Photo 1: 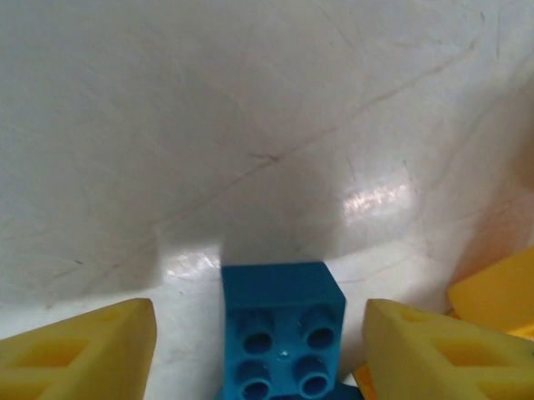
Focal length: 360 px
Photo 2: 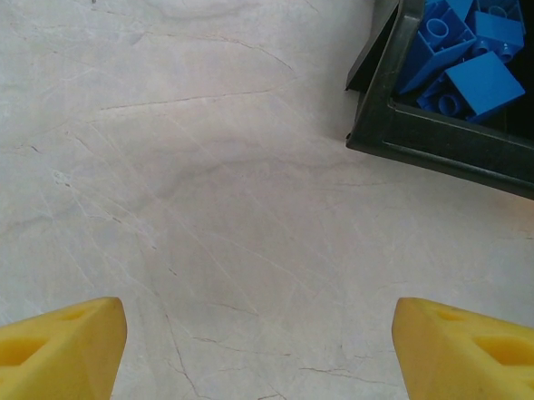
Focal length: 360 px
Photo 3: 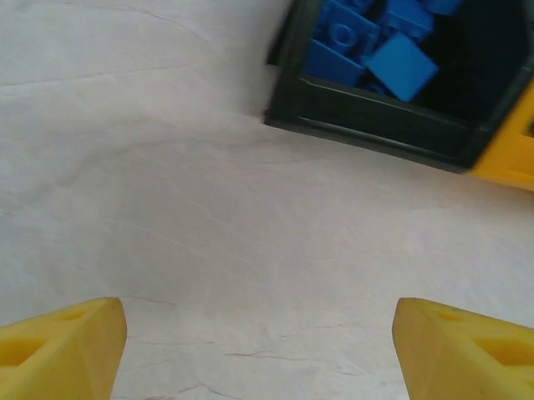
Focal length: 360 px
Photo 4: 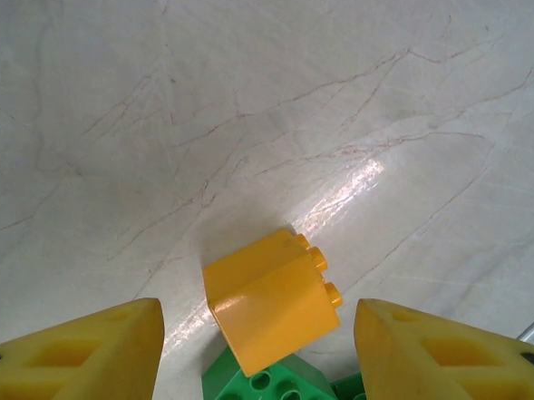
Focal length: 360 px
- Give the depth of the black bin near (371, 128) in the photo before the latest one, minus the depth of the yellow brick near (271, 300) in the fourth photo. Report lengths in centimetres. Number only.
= 5.9
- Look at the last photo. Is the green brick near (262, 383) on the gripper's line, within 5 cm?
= no
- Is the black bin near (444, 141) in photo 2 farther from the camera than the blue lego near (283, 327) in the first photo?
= yes
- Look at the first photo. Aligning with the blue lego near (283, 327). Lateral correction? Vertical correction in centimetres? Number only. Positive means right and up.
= [0.6, -0.2]
